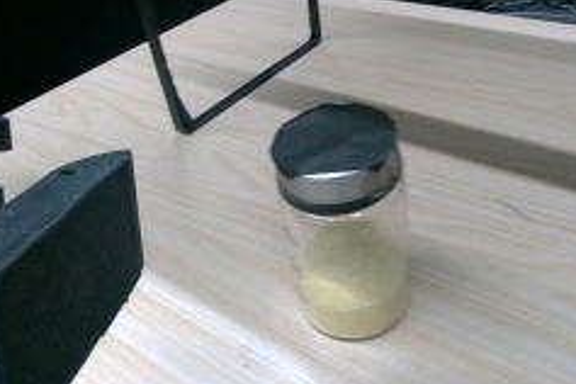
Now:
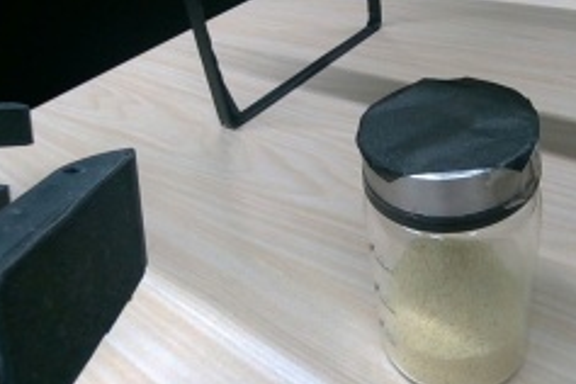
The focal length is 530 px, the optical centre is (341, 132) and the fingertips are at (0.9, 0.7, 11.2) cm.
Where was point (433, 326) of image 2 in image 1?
[335, 288]
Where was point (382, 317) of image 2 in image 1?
[298, 283]
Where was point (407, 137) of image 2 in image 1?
[304, 148]
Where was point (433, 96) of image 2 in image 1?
[327, 117]
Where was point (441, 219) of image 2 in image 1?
[326, 206]
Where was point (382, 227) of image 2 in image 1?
[292, 213]
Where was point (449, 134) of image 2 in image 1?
[333, 146]
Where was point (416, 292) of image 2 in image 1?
[324, 263]
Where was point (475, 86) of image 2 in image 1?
[357, 110]
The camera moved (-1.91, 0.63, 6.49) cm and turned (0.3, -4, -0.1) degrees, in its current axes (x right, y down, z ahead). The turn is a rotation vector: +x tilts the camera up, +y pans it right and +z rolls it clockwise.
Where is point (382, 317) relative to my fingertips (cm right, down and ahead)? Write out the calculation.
In image 1: (298, 283)
Lens distortion: small
With the camera's turn undone = (298, 283) rotated by (-0.3, 4, 0.1) degrees = (335, 285)
Shift in x = 335 − 382 = -47 px
Pixels from centre = 335 − 341 = -6 px
Depth = (focal length × move right − pixels from centre × move ahead) / shift = (530 × (-1.91) − (-6) × 6.49) / (-47) = (-1012.3 − (-38.94)) / (-47) = -973.36 / (-47) = 20.7 cm
Right of the camera = (x − centre x) × depth / focal length = (382 − 341) × 20.7 / 530 = 1.6 cm
Down from the camera = (y − centre y) × depth / focal length = (317 − 132) × 20.7 / 530 = 7.2 cm
Offset = (right, down, depth) − fingertips = (1.6, 7.2, 20.7) − (0.9, 0.7, 11.2) = (0.7, 6.5, 9.5) cm
If I closed now, would that point be between the fingertips? no
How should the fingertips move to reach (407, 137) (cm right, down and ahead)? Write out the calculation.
In image 1: (304, 148)
Lens distortion: small
With the camera's turn undone = (304, 148) rotated by (-0.3, 4, 0.1) degrees = (341, 151)
Shift in x = 341 − 407 = -66 px
Pixels from centre = 341 − 341 = 0 px
Depth = (focal length × move right − pixels from centre × move ahead) / shift = (530 × (-1.91) − 0 × 6.49) / (-66) = (-1012.3 − 0) / (-66) = -1012.3 / (-66) = 15.3 cm
Right of the camera = (x − centre x) × depth / focal length = (407 − 341) × 15.3 / 530 = 1.9 cm
Down from the camera = (y − centre y) × depth / focal length = (137 − 132) × 15.3 / 530 = 0.1 cm
Offset = (right, down, depth) − fingertips = (1.9, 0.1, 15.3) − (0.9, 0.7, 11.2) = (1.0, -0.6, 4.1) cm
If I closed now, would that point be between the fingertips? no
